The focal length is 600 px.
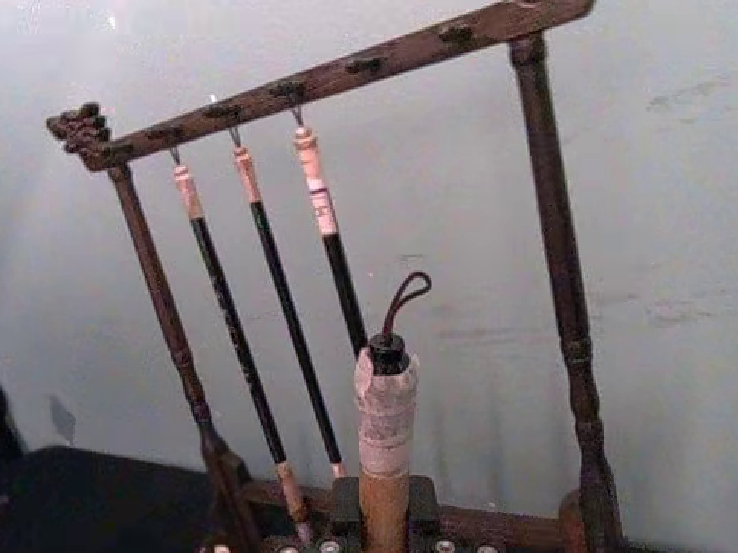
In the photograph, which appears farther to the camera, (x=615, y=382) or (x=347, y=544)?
(x=615, y=382)

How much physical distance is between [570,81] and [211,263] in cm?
21.7

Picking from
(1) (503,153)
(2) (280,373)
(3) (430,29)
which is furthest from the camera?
(2) (280,373)

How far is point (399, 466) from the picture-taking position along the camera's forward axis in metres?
0.139

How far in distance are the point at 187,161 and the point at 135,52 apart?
9.3 centimetres

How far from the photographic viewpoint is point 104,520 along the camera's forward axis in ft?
2.027

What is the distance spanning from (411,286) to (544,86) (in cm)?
21.8

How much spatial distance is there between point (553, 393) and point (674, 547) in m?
0.131

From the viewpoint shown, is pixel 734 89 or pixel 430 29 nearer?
pixel 430 29

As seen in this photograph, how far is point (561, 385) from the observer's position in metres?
0.396

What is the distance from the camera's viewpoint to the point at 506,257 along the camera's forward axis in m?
0.383

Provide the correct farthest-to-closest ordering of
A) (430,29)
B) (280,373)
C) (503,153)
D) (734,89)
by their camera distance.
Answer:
(280,373)
(503,153)
(734,89)
(430,29)

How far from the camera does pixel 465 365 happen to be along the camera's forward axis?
43.1 centimetres

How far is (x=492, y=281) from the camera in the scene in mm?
395

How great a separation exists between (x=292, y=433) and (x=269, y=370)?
2.61 inches

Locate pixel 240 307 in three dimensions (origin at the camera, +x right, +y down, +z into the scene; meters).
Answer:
(-0.114, 0.028, 0.532)

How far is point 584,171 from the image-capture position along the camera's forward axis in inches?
13.38

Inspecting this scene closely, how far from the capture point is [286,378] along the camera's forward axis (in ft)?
1.757

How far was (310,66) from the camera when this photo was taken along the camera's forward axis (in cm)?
40.6

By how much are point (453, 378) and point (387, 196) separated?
141mm

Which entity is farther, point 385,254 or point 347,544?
point 385,254

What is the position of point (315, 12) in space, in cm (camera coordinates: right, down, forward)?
(-3.4, -16.8, 38.9)

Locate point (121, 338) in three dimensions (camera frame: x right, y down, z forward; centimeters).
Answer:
(-27.5, 6.9, 65.8)
